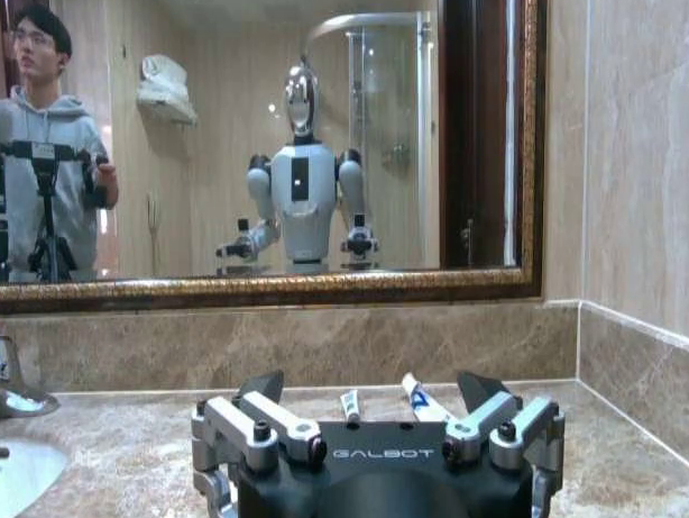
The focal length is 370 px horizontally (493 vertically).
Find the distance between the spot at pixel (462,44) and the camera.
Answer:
It's roughly 1.79 m from the lens.
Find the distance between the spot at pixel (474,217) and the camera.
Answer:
It's roughly 1.80 m from the lens.
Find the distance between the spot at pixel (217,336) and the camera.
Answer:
It's roughly 0.76 m from the lens.
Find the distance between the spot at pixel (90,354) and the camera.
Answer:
It's roughly 0.77 m from the lens.
